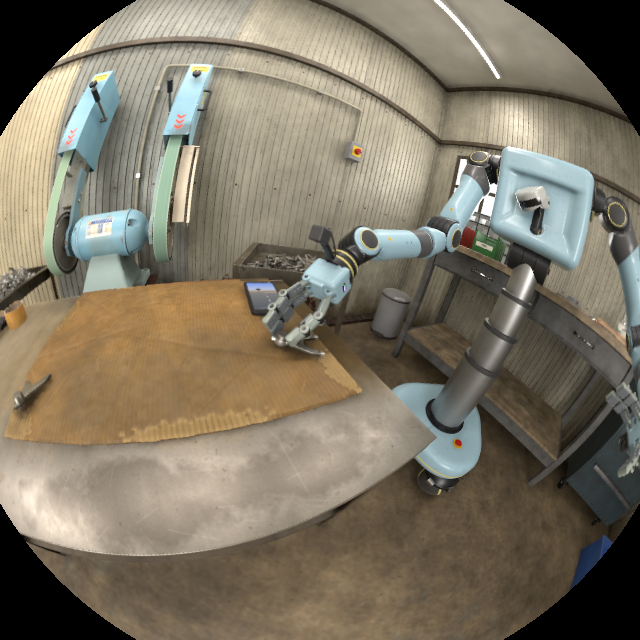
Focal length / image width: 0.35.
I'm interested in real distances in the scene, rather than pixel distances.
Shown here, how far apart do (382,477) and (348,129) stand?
5.482 ft

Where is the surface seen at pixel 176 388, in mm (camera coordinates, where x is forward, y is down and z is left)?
(227, 85, 178)

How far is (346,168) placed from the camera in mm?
1230

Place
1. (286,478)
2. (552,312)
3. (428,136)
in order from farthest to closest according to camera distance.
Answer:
(428,136) > (552,312) > (286,478)

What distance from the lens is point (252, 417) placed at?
0.226 metres

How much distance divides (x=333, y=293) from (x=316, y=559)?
0.826m

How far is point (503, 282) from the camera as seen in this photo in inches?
33.21

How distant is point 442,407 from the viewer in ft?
2.337

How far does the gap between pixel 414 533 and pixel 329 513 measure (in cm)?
43.6

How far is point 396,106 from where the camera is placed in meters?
1.043

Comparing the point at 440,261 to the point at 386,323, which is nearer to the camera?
the point at 440,261

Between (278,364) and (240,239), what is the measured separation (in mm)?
1096

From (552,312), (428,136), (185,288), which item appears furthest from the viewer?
(428,136)

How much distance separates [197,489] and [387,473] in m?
0.194

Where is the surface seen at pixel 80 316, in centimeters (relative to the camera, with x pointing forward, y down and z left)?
(26.8, -0.7, 49.8)

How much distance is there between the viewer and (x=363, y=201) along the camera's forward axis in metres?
1.438

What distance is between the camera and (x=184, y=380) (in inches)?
9.56

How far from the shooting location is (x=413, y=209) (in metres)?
1.693

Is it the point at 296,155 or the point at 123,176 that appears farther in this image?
the point at 296,155

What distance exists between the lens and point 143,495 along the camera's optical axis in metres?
0.110

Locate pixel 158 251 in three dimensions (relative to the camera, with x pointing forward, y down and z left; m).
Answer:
(0.589, -0.232, 0.546)

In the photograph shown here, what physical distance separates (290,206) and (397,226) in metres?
0.977
